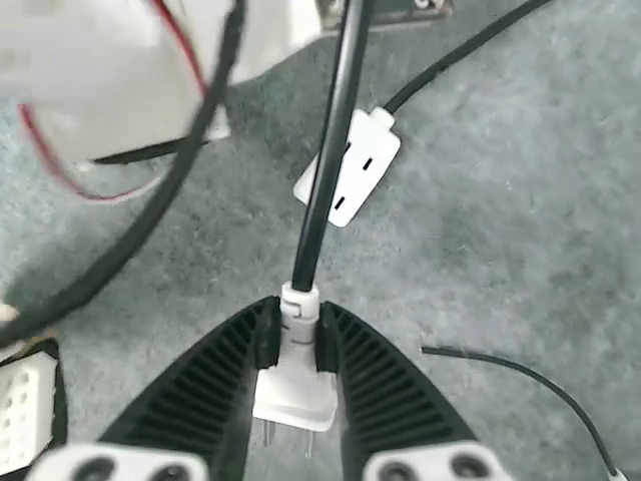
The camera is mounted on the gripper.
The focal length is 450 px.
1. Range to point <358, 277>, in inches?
Depth: 9.1 in.
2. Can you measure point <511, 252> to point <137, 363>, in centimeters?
Straight line: 20.2 cm.
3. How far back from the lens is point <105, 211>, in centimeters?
About 22.6 cm.
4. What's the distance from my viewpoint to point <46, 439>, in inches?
Around 9.3 in.
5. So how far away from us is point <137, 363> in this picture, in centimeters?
About 23.9 cm from the camera.
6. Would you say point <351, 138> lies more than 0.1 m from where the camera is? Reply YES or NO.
YES
